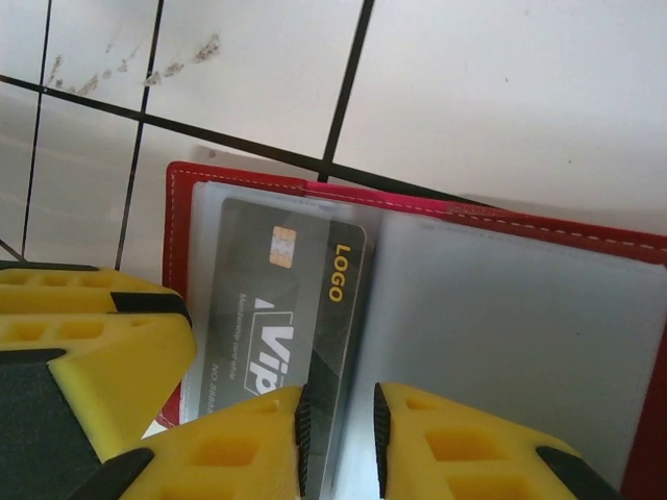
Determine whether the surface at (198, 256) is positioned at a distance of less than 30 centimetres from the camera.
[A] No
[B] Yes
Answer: [B] Yes
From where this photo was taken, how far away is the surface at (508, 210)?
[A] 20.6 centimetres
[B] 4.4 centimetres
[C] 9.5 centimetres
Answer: [C] 9.5 centimetres
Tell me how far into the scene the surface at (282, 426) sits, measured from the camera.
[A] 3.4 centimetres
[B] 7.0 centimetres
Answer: [B] 7.0 centimetres
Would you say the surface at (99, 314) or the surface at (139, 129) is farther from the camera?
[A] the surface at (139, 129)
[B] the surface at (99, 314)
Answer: [A] the surface at (139, 129)
